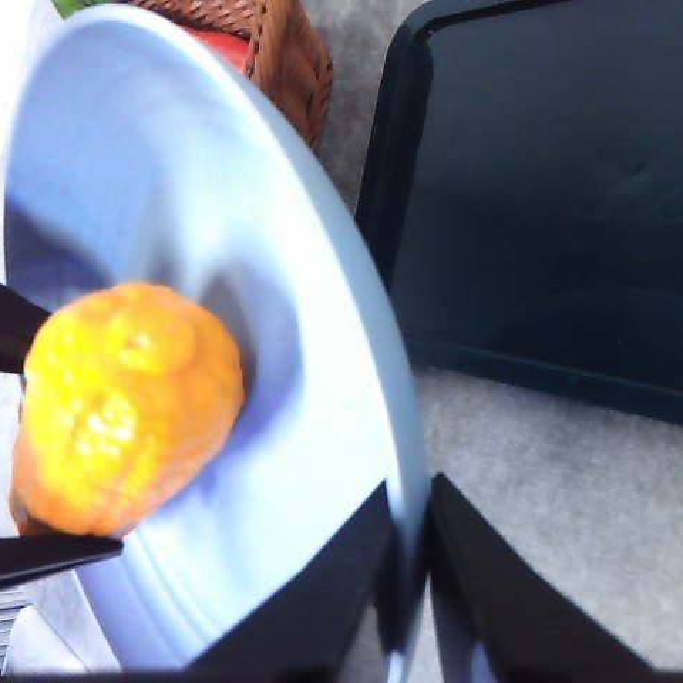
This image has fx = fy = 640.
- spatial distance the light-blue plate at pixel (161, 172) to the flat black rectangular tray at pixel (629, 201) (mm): 159
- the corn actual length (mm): 69
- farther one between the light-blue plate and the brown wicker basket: brown wicker basket
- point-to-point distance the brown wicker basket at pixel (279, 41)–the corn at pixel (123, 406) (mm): 205
